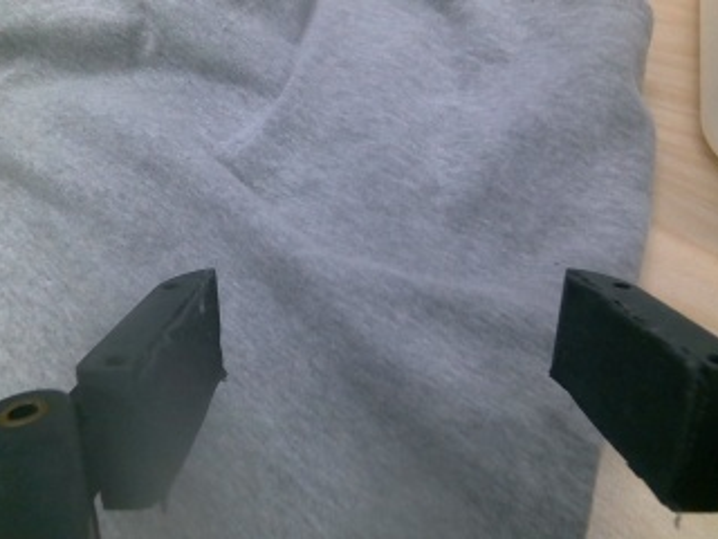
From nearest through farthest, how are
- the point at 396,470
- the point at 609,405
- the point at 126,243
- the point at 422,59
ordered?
1. the point at 609,405
2. the point at 396,470
3. the point at 126,243
4. the point at 422,59

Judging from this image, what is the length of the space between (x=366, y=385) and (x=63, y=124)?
0.567 feet

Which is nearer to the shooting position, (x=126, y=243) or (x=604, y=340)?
(x=604, y=340)

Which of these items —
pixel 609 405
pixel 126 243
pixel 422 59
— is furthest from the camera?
pixel 422 59

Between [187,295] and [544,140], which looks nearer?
[187,295]

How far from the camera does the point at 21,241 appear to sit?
6.75 inches

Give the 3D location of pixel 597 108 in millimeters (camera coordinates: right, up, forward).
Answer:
(87, 58, 179)

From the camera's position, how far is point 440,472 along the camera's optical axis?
0.416ft

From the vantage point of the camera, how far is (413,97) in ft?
0.65

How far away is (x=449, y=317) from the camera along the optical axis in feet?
0.49

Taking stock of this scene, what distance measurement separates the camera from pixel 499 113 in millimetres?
186

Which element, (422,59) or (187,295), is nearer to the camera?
(187,295)

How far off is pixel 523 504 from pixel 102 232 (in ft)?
0.53

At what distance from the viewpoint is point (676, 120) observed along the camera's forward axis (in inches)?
7.57

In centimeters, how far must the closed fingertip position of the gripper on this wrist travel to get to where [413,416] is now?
4.0

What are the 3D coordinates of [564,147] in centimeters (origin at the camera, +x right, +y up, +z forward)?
(7.3, 4.4, 17.5)

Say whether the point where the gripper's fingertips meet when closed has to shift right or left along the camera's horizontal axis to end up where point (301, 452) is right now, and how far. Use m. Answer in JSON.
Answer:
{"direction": "left", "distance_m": 0.021}

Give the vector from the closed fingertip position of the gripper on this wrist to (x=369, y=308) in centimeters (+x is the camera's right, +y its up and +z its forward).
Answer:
(-0.2, -0.4, 4.0)

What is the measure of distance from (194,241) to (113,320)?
37mm

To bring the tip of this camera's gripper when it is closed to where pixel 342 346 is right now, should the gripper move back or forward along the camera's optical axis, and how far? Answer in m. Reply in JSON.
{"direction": "forward", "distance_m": 0.034}

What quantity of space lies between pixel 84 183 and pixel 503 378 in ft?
0.55

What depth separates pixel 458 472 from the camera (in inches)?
4.99

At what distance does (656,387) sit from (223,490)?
0.10 m

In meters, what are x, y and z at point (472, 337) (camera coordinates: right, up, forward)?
(0.033, -0.020, 0.145)

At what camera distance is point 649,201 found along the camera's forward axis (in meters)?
0.17

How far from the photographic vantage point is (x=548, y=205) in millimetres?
167

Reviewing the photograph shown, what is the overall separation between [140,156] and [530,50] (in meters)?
0.16
